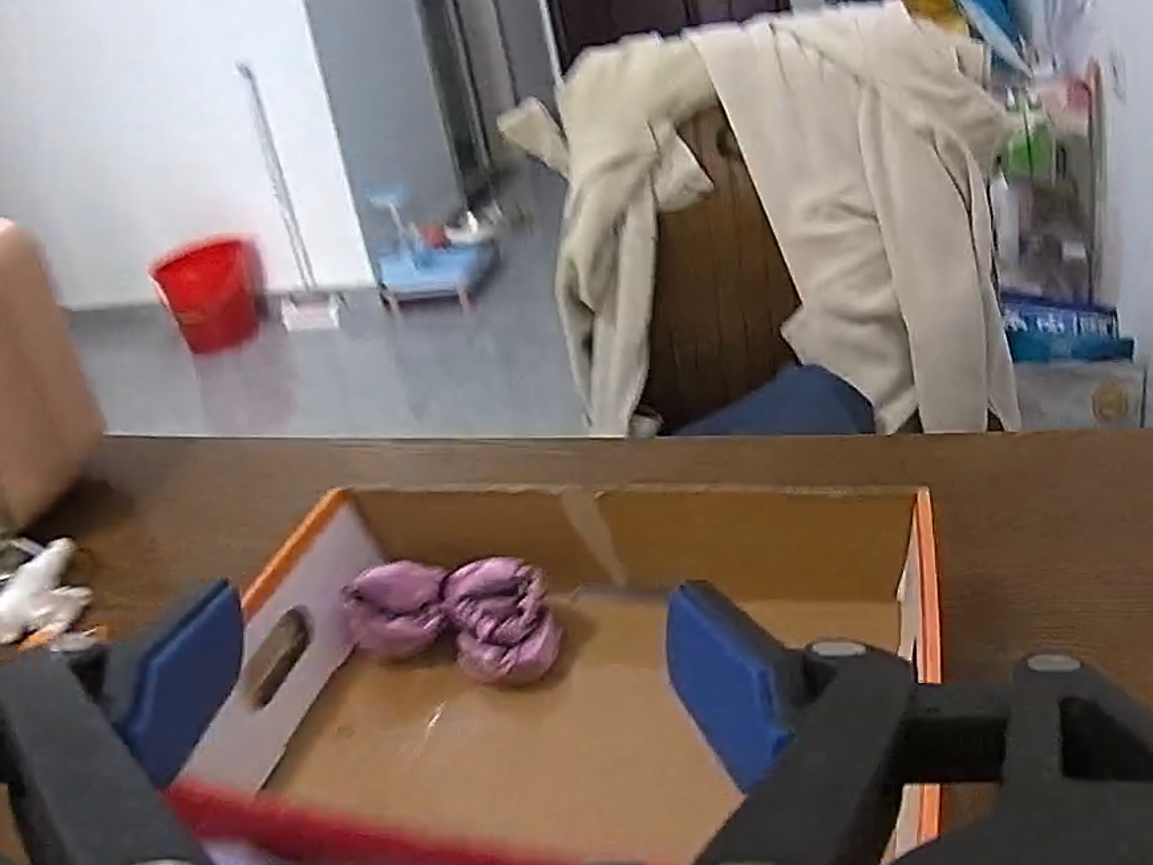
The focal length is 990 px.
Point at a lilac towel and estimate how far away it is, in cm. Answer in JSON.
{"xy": [502, 622], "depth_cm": 49.1}
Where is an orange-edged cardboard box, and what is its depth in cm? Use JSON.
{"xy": [590, 766], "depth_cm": 42.6}
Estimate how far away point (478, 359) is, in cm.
261.9
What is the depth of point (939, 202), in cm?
95.5
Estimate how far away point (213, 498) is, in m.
0.729
